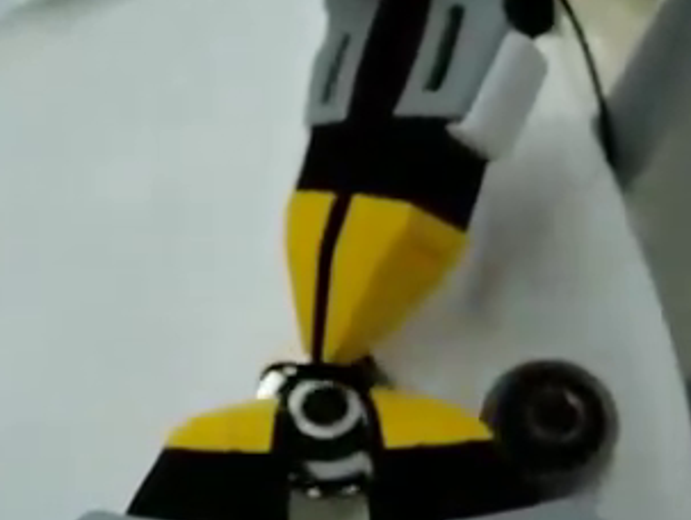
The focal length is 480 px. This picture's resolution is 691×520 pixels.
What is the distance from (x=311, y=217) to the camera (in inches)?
5.46

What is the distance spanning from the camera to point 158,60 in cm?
36.0

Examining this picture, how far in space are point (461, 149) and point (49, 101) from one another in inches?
13.76

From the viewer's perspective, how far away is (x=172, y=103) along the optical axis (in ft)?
0.987

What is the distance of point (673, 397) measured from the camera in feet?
0.462

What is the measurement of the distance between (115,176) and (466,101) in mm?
207

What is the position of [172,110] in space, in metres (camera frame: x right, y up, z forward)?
(-0.114, 0.096, 0.293)

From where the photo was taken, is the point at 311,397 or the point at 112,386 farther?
the point at 112,386

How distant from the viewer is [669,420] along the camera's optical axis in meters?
0.136

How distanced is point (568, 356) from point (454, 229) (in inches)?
3.13

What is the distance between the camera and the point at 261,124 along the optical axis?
27.5 cm

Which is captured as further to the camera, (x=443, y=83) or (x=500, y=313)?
(x=500, y=313)

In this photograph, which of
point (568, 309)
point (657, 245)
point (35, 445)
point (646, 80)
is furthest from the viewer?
point (646, 80)

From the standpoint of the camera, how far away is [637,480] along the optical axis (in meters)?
0.124

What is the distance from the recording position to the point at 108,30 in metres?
0.437

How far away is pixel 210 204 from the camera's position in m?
0.225

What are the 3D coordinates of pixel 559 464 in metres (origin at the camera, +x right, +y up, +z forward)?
(0.058, -0.057, 0.115)

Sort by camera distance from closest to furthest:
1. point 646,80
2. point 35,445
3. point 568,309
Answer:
point 35,445 → point 568,309 → point 646,80

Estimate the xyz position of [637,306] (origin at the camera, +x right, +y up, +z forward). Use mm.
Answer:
(117, -24, 171)

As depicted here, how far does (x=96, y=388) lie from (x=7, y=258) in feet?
0.327

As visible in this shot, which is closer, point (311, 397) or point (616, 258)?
point (311, 397)

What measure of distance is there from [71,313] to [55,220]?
7.0 centimetres

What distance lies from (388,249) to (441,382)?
0.065m
